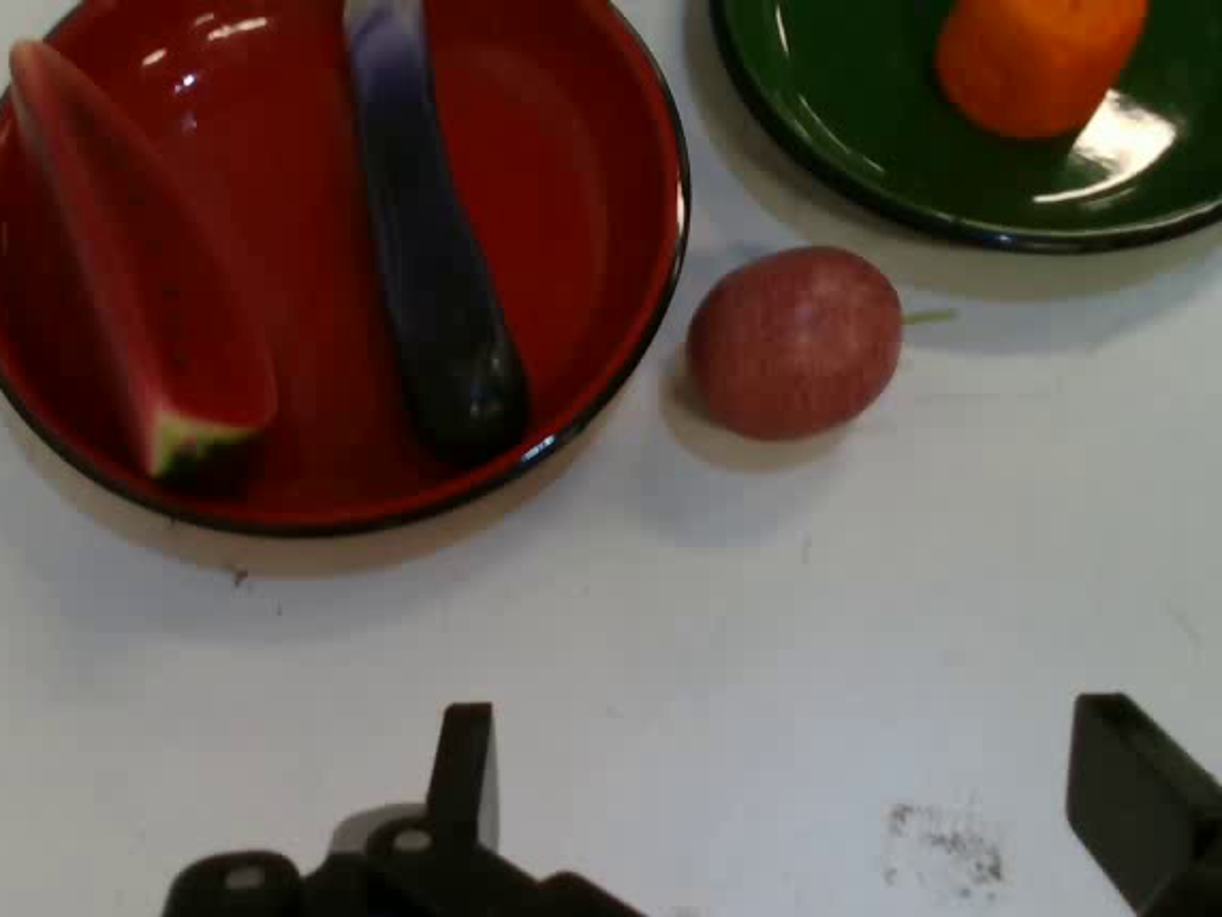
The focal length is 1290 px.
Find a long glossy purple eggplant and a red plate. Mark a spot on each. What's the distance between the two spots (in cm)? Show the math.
Long glossy purple eggplant: pixel (456, 347), depth ≈ 40.6 cm
Red plate: pixel (560, 112), depth ≈ 47.7 cm
Difference across the image ≈ 10.1 cm
Depth difference = 47.7 - 40.6 = 7.1 cm
Straight-line distance = √(difference across the image² + depth difference²) = √(10.1² + 7.1²) = 12.3 cm
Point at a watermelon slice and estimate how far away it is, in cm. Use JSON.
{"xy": [189, 358], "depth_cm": 37.9}
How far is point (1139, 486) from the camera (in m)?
0.42
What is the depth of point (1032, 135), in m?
0.46
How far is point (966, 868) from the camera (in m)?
0.38
